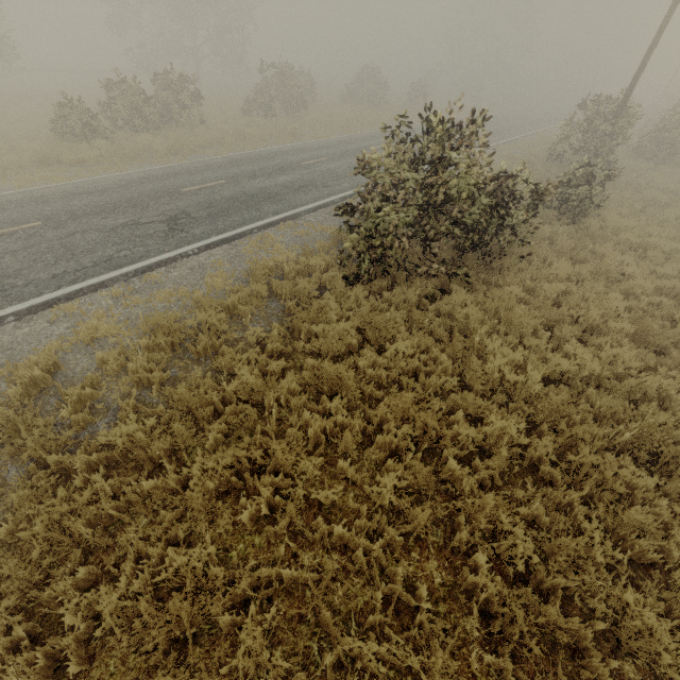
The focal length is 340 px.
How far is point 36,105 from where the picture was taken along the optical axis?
22000 mm

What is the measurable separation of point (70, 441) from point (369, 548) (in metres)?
3.99

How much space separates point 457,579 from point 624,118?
2087cm

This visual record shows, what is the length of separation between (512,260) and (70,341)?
967cm

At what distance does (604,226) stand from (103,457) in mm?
14745

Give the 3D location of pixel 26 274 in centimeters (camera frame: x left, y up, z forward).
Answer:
(662, 138, 717)

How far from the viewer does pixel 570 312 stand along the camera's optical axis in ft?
24.2

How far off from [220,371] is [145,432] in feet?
5.35

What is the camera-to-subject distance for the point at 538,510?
4.22 metres

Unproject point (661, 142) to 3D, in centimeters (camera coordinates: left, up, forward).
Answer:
(-1886, 1157, 1995)

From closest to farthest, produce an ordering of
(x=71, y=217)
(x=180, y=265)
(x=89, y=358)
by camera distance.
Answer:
(x=89, y=358)
(x=180, y=265)
(x=71, y=217)

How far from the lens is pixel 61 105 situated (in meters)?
14.8

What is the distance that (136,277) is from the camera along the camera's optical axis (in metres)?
7.66

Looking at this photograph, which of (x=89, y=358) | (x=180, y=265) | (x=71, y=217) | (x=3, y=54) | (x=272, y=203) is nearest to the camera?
(x=89, y=358)

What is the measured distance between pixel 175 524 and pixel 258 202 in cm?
1000

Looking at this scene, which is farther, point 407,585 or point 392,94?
point 392,94

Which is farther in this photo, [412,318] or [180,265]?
[180,265]

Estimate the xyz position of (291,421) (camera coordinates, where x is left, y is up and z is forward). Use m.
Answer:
(0.74, -1.24, 5.19)

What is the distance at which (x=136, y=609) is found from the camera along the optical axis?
313 centimetres

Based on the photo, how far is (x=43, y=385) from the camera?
17.0ft

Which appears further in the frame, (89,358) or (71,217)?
(71,217)

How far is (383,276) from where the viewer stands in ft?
27.3
